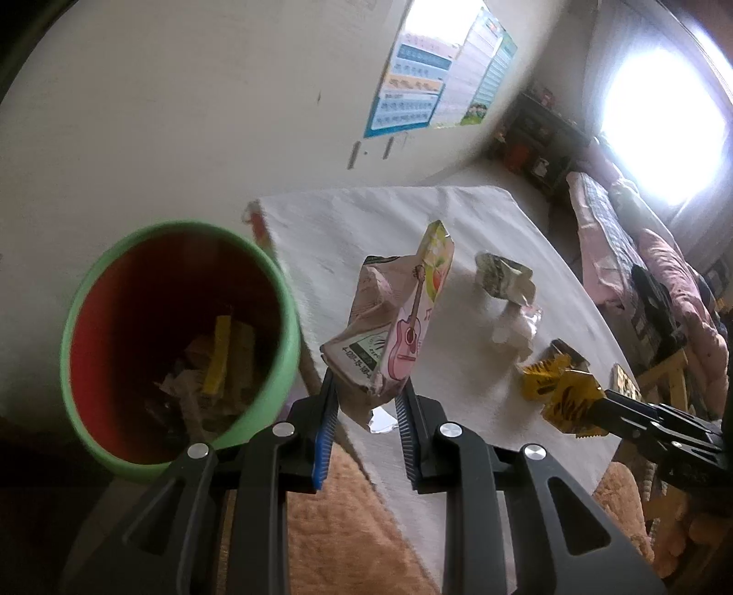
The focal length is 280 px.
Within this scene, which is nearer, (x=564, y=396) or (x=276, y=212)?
(x=564, y=396)

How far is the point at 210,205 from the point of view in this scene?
15.98 inches

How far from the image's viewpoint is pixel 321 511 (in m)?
0.131

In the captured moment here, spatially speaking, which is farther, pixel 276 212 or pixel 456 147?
pixel 456 147

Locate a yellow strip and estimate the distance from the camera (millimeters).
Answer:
(218,352), 275 millimeters

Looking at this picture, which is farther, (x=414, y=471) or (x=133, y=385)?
(x=133, y=385)

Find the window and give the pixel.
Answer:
(664, 114)

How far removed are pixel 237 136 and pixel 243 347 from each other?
1.079 ft

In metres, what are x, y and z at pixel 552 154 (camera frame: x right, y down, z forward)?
(1.583, -1.324, 1.751)

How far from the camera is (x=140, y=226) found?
304 mm

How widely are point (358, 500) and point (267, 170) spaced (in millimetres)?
530

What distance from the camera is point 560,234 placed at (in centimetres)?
129.9

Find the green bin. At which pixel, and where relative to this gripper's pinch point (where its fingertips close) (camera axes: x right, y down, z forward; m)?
(274,284), offset (-0.076, -0.055, 0.092)

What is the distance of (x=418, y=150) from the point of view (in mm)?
939

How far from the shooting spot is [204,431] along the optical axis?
0.841ft

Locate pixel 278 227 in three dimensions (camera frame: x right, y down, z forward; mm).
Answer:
(-100, -94, 300)

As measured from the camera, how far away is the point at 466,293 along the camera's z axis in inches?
12.78

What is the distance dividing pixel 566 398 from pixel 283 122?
0.544 metres

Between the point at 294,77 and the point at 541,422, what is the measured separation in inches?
23.83

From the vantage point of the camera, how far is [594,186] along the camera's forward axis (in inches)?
45.38
